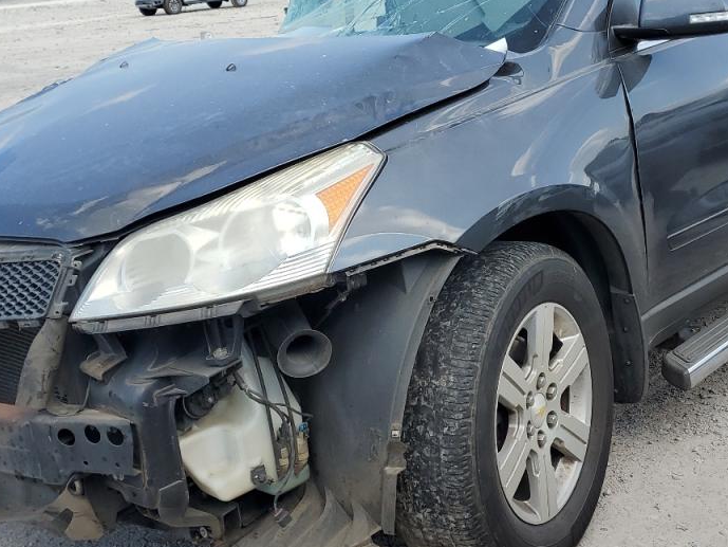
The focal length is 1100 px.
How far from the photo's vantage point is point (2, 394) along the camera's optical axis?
2628 mm

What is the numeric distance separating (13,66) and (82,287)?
1673 centimetres

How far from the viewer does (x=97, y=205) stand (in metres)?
2.44

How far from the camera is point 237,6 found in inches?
1452

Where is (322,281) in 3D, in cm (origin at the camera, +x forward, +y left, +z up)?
(234, 8, -2)

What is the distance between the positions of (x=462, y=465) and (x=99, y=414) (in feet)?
2.61

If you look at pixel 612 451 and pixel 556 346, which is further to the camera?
pixel 612 451

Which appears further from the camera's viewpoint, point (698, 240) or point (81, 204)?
point (698, 240)

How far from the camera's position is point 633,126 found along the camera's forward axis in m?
3.02

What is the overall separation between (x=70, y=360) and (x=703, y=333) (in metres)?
2.00

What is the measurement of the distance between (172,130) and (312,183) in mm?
418

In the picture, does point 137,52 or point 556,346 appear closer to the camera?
point 556,346

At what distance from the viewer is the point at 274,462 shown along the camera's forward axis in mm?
2518

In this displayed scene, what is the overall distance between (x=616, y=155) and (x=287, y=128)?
0.96 metres

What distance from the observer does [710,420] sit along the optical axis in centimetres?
372

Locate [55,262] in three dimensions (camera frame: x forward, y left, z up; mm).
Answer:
(2408, 649, 24)

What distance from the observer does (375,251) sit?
2405 millimetres

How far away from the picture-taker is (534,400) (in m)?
2.77

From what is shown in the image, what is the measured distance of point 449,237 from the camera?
251cm

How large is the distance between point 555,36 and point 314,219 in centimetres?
100

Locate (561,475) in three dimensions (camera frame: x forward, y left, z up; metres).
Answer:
(2.94, -0.53, -0.54)
